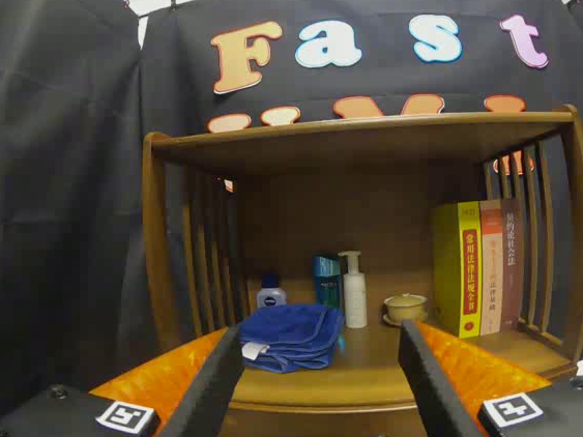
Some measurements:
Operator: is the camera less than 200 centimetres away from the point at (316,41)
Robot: yes
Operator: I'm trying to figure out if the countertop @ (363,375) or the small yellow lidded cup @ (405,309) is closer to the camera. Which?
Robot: the countertop
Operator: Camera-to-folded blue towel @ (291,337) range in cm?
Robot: about 51.5 centimetres
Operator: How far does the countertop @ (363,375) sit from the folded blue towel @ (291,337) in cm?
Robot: about 13.7 centimetres
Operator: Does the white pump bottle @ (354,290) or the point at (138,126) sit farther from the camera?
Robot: the point at (138,126)
